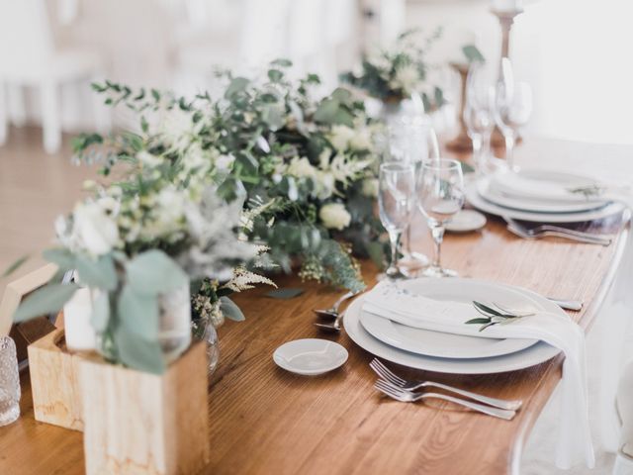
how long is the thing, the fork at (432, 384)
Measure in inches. It's 7.8 inches long.
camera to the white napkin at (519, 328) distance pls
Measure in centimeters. That's 170.6 centimeters.
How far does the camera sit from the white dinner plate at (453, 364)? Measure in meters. Estimated at 1.681 meters.
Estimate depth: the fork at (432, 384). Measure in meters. Estimated at 1.655 meters.
